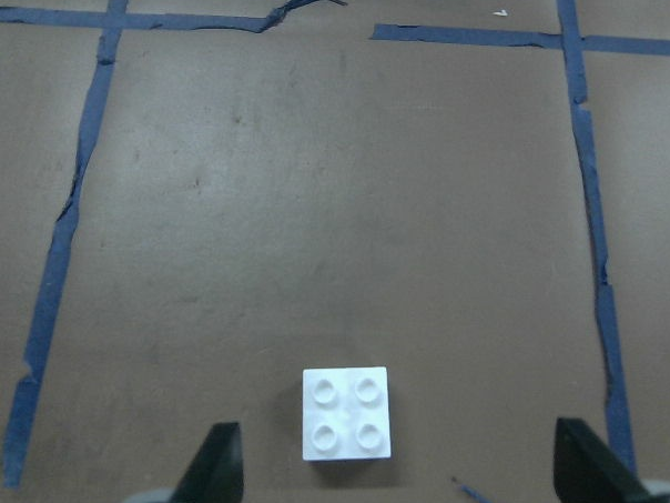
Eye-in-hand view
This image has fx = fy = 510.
Seen from the camera, the block lies at a depth of 7 in.
In the photo, the block is found to the left of the gripper.
